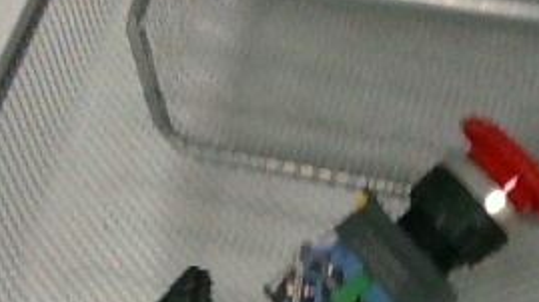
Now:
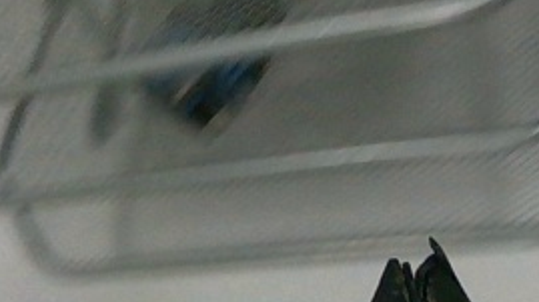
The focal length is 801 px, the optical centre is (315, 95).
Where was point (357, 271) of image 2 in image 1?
hidden
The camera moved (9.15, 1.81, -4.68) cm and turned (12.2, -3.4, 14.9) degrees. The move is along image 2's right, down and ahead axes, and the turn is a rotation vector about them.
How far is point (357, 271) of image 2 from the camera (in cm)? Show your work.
In image 1: hidden, so can't triangulate
Depth by eye ≈ 34.4 cm
